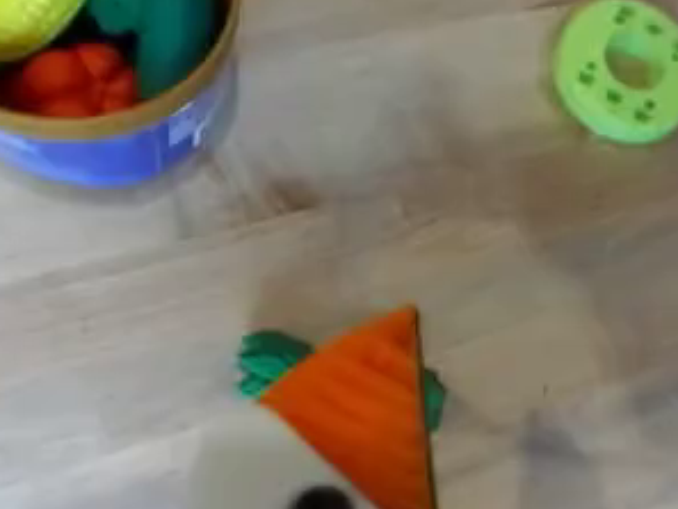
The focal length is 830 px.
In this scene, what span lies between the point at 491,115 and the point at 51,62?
239 mm

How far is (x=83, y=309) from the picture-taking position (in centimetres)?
42.2

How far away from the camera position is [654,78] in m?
0.495

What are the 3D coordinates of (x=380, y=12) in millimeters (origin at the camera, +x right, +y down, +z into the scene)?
(26, -144, 509)

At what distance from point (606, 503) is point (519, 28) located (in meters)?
0.290

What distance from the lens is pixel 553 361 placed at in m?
0.440

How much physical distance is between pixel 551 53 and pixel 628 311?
0.170 metres

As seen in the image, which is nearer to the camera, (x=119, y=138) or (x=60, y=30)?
(x=119, y=138)

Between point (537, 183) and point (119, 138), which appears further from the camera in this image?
point (537, 183)

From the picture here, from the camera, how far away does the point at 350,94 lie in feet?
1.594

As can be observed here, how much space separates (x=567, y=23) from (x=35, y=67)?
312mm

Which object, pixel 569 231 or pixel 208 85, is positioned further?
pixel 569 231

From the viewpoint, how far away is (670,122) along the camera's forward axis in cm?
48.4

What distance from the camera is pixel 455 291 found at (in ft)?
1.470

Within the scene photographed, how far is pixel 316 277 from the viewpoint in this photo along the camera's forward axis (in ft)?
1.449

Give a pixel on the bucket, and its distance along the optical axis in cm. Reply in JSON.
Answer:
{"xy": [55, 126], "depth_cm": 35.1}

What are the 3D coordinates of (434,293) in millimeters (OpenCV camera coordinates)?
(52, 21, 446)

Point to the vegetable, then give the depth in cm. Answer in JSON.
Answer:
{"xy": [261, 361], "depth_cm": 40.3}

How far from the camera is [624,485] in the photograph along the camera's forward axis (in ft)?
1.377

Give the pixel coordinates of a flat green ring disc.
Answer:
[628,67]
